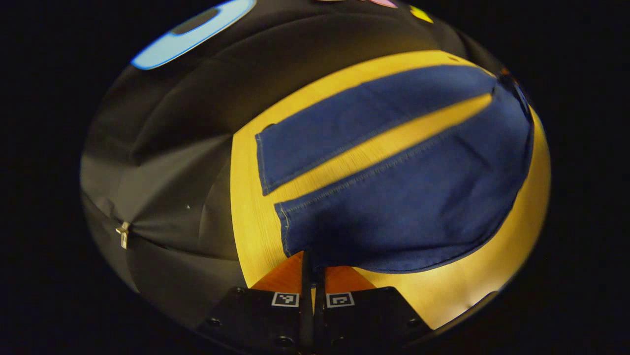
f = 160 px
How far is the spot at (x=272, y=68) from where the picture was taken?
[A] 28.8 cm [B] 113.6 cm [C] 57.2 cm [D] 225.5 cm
A
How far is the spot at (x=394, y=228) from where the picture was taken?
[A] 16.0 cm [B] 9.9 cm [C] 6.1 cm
A
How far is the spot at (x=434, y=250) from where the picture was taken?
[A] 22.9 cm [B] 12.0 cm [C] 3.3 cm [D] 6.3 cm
B
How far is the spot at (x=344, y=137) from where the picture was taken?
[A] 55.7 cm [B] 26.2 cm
B
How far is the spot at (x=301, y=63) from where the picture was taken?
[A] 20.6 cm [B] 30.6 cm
B
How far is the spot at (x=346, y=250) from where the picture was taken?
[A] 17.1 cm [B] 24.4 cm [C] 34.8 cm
A
